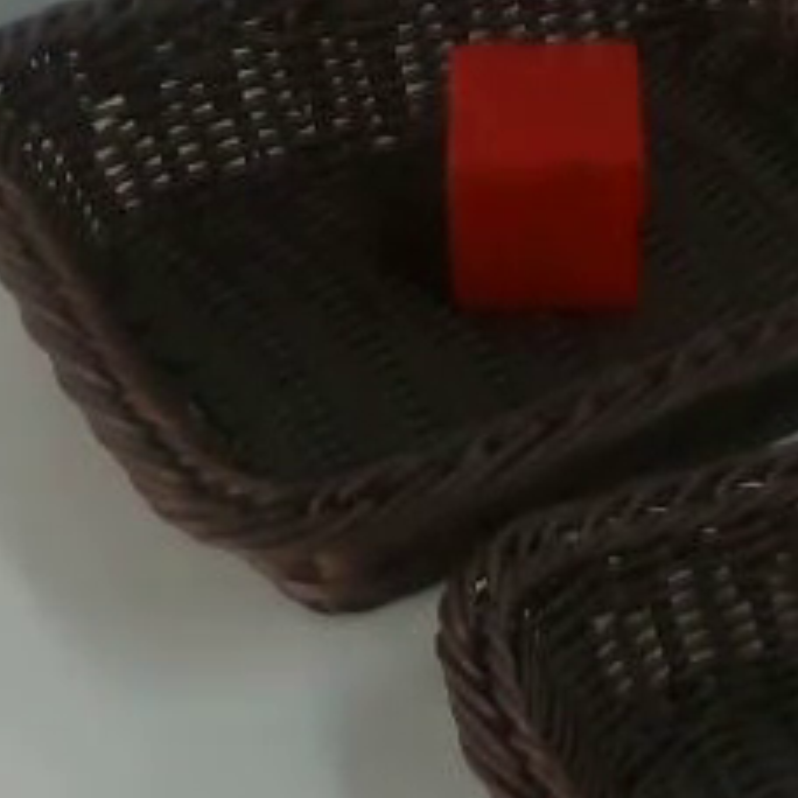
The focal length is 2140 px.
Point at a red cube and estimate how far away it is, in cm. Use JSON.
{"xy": [544, 113], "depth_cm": 53.8}
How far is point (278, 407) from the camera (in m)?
0.545
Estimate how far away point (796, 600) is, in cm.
49.3
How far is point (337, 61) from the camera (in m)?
0.590
